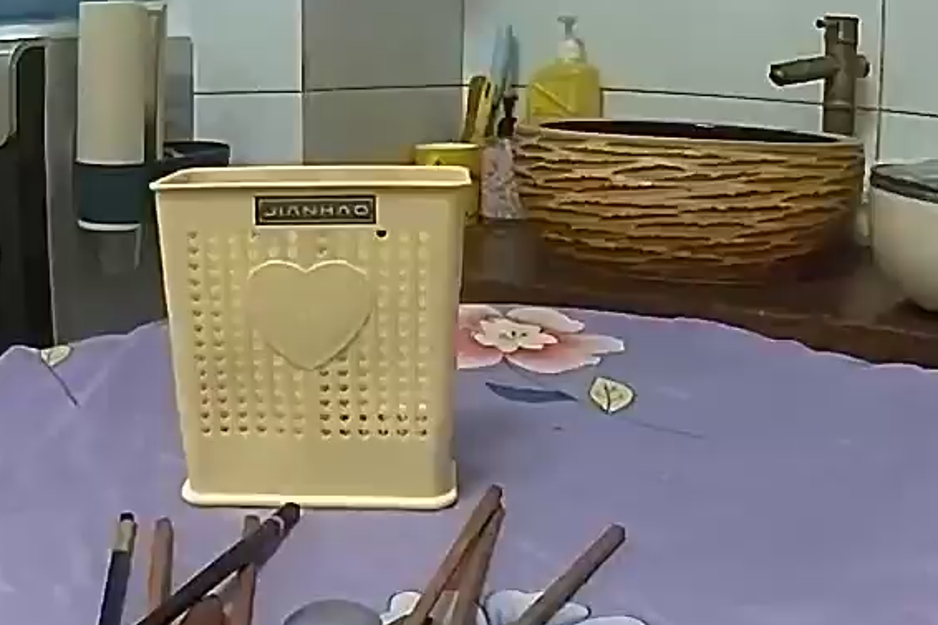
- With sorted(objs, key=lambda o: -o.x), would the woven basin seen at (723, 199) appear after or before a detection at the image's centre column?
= before
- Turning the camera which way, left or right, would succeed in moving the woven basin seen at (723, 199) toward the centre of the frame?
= right
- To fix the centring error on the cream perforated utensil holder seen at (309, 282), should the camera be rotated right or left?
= left
